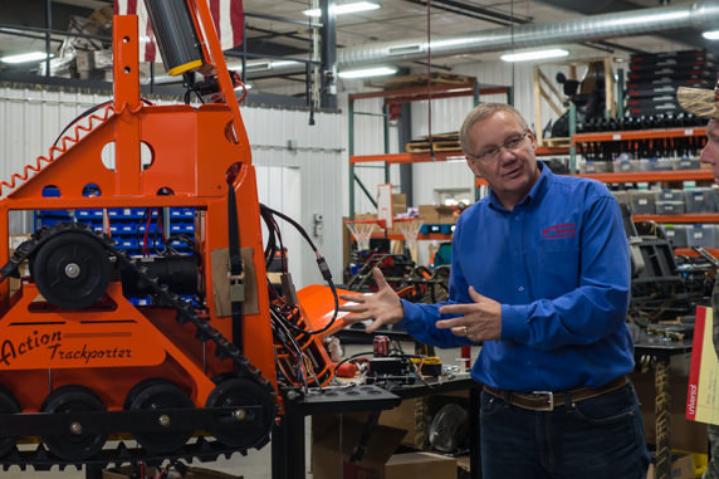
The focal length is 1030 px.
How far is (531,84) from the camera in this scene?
22.9 meters

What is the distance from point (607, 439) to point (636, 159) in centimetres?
803

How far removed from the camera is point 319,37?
1485 cm

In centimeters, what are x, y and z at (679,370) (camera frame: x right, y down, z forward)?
(176, 72, 578)

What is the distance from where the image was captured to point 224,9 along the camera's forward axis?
8.56 metres

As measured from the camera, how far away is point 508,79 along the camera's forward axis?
23.5m

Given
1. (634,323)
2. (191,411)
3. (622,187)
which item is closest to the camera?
(191,411)

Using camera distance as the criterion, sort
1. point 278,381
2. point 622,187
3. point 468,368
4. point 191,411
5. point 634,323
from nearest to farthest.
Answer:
point 191,411, point 278,381, point 468,368, point 634,323, point 622,187

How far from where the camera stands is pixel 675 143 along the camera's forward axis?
398 inches

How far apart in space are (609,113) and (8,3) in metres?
10.4

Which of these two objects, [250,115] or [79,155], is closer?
[79,155]

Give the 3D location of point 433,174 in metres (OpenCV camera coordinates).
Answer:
(1.71, -1.52, 24.09)

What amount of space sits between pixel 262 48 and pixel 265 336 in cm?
1915

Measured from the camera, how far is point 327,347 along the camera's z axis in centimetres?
382

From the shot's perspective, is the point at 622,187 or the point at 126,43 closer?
the point at 126,43

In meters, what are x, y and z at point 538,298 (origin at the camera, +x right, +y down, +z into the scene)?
(0.49, 0.16, 2.84)

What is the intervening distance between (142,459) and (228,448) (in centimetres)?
22

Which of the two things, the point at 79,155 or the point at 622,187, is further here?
the point at 622,187

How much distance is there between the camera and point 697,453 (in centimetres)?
583

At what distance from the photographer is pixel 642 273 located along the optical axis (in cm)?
576

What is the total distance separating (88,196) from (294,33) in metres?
17.0

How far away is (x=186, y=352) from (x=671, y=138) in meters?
8.10

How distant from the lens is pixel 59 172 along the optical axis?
2941 mm
